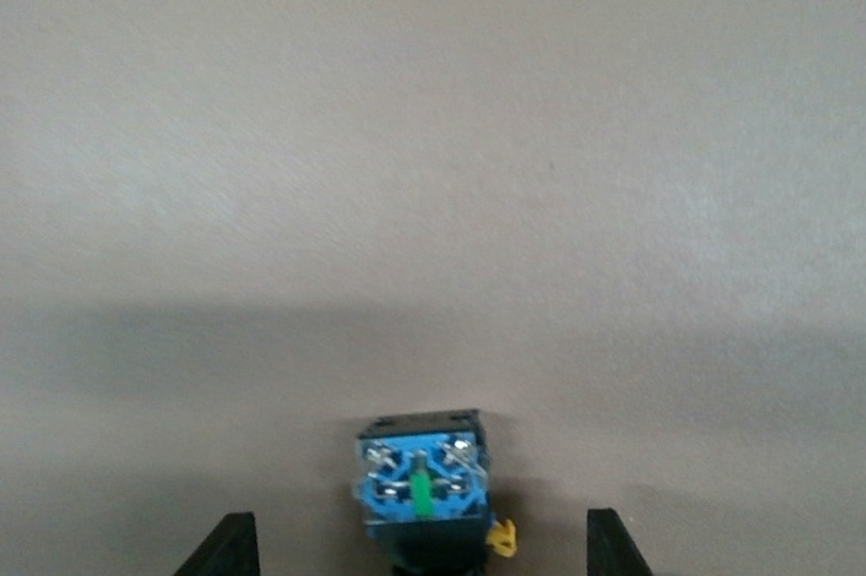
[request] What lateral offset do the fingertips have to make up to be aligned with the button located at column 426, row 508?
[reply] 0.2 centimetres to the right
